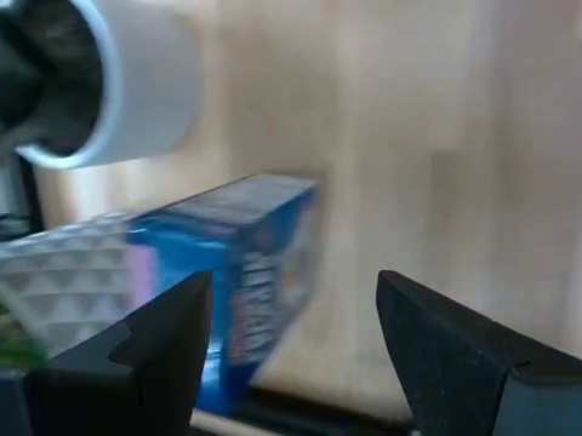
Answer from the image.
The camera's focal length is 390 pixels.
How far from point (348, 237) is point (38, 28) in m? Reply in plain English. Somewhere around 0.184m.
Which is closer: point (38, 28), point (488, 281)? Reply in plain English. Point (38, 28) sits closer.
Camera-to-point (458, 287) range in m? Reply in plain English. Close to 0.213m.
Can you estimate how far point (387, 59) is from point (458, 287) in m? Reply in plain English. Close to 0.124m.
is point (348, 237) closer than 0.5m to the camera yes
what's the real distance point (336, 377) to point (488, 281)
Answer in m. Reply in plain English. It's about 0.109m.
